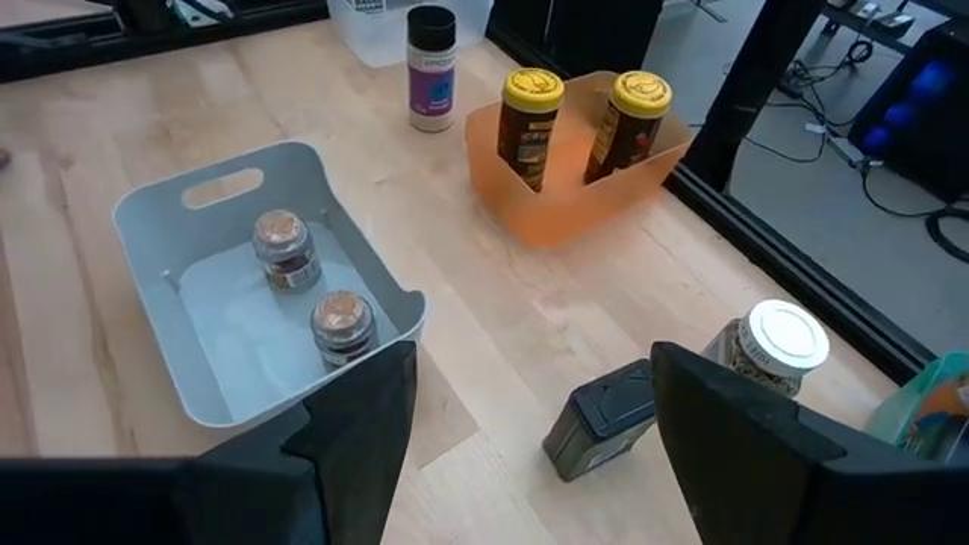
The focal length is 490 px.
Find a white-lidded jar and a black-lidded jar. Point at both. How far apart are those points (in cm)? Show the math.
White-lidded jar: at (772, 348), depth ≈ 26.4 cm
Black-lidded jar: at (432, 61), depth ≈ 45.3 cm
Offset across the image ≈ 31.5 cm
Depth offset = 45.3 − 26.4 = 18.9 cm
Total distance = √(offset across the image² + depth offset²) = √(31.5² + 18.9²) = 36.7 cm
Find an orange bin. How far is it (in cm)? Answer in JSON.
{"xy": [568, 205], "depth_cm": 39.2}
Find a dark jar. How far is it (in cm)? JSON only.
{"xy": [607, 424], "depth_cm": 25.6}
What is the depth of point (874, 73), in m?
2.463
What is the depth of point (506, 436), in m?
0.329
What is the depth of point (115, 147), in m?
0.455
